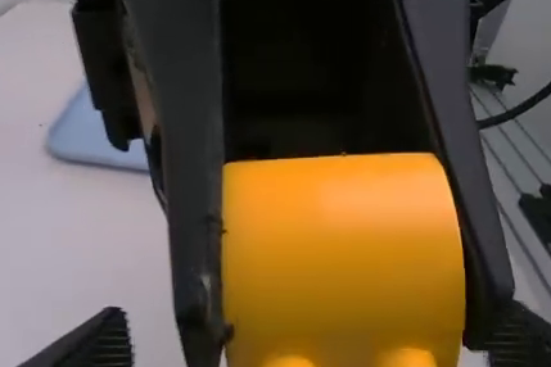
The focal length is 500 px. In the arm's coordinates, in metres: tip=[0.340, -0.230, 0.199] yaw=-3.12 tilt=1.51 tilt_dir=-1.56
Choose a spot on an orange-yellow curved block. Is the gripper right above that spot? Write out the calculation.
Orange-yellow curved block: at (342, 248)
Spot straight below the gripper: (311, 331)
Gap right in the picture ~ -0.001 m
Gap up in the picture ~ -0.016 m, ignoring height (the point only appears above the landing spot because of the viewpoint)
Picture right, in the arm's axes = (cos(yaw), sin(yaw)) = (cos(-3.12), sin(-3.12)) = (-1.000, -0.022)
Picture up, in the arm's axes = (-sin(yaw), cos(yaw)) = (0.022, -1.000)
Move = gap right * picture right + gap up * picture up = -0.001 * (-1.000, -0.022) + (-0.016) * (0.022, -1.000) = (0.001, 0.016) m
New position = tip + move = (0.340, -0.230) + (0.001, 0.016) = (0.341, -0.214) m
Distance to move = sqrt(0.001**2 + 0.016**2) = 0.016 m
Lined up (within 0.02 m)? 0.016 < 0.02, so yes
